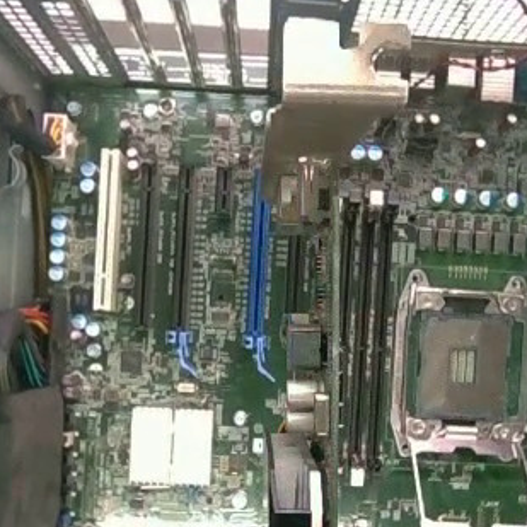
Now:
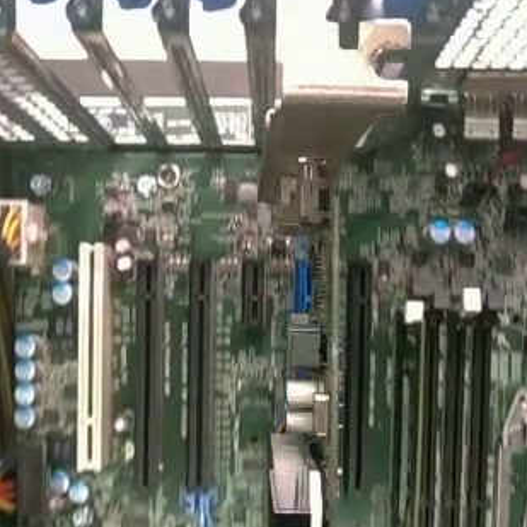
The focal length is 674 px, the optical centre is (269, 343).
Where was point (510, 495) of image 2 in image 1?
[404, 346]
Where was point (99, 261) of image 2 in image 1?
[115, 163]
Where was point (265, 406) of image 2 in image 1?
[229, 274]
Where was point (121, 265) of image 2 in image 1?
[131, 165]
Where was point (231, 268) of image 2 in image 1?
[208, 174]
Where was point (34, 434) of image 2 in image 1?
[61, 288]
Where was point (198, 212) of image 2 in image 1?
[187, 133]
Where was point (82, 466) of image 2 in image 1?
[97, 307]
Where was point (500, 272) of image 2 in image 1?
[402, 184]
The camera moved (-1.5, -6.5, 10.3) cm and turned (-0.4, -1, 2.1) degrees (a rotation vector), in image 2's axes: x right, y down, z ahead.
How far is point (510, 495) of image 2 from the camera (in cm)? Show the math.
In image 1: (404, 346)
Lens distortion: small
Corrected for the turn = (404, 346) rotated by (0.4, 1, -2.1) degrees = (416, 336)
Shift in y = 336 − 495 = -159 px
Pixels from centre = 336 − 343 = -7 px
Depth = (focal length × move down − pixels from centre × move ahead) ÷ shift = (674 × (-6.5) − (-7) × 10.3) ÷ (-159) = (-4381 − (-72.1)) ÷ (-159) = -4308.9 ÷ (-159) = 27.1 cm
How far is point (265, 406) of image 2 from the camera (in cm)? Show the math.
In image 1: (229, 274)
Lens distortion: small
Corrected for the turn = (229, 274) rotated by (0.4, 1, -2.1) degrees = (238, 271)
Shift in y = 271 − 406 = -135 px
Pixels from centre = 271 − 343 = -72 px
Depth = (focal length × move down − pixels from centre × move ahead) ÷ shift = (674 × (-6.5) − (-72) × 10.3) ÷ (-135) = (-4381 − (-741.6)) ÷ (-135) = -3639.4 ÷ (-135) = 27.0 cm
